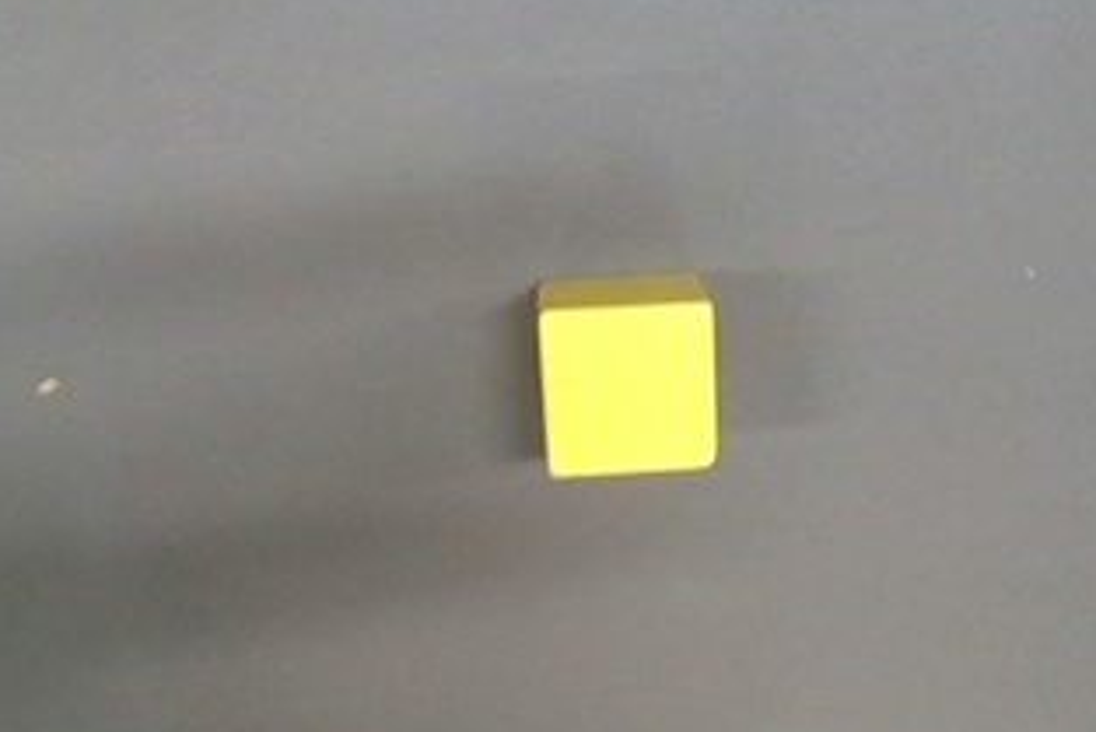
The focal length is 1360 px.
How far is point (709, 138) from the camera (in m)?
0.420
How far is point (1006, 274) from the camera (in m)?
0.436
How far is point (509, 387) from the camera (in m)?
0.439
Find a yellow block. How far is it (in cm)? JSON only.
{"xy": [628, 380], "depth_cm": 39.8}
